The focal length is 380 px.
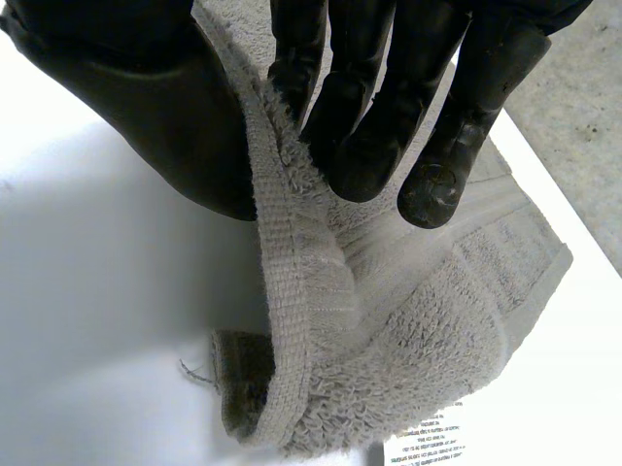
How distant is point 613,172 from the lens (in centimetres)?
53.7

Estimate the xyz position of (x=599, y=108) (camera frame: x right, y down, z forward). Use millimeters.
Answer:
(412, -172, 536)

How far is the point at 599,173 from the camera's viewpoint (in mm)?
548

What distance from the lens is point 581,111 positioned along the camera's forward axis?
550 mm

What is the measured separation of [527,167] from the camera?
521 millimetres

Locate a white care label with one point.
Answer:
(428,443)

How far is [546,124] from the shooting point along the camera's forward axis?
0.580m

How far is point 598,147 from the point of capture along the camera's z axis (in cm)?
54.4

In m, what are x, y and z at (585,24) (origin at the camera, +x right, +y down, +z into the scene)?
(0.389, -0.287, 0.530)

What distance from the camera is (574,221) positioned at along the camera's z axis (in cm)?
54.1

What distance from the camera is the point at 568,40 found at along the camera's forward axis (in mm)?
546
